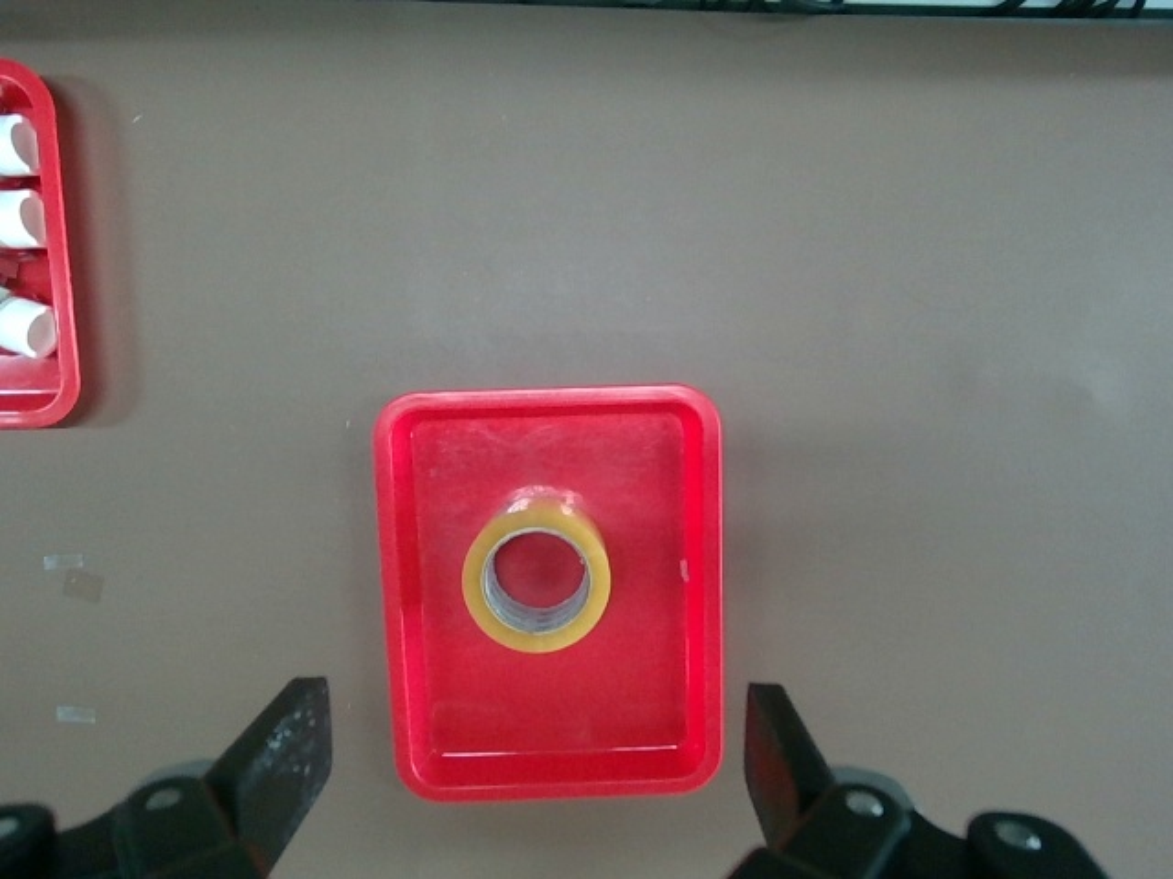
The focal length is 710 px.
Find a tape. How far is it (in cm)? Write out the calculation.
Pixel: (523, 627)
Edge pixels: (536, 499), (536, 652)
Span in the image = 652 - 499 = 153 px
Actual span ≈ 11.7 cm
Depth = focal length * actual span / span in the image = 710 * 11.7 / 153 = 54.3 cm
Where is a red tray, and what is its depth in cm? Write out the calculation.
Pixel: (613, 713)
Edge pixels: (545, 391), (557, 796)
Span in the image = sqrt((557 - 545)^2 + (796 - 391)^2) = 405 px
Actual span ≈ 32.9 cm
Depth = focal length * actual span / span in the image = 710 * 32.9 / 405 = 57.7 cm
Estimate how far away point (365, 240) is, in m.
0.553
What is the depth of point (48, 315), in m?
0.527
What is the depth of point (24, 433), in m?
0.566
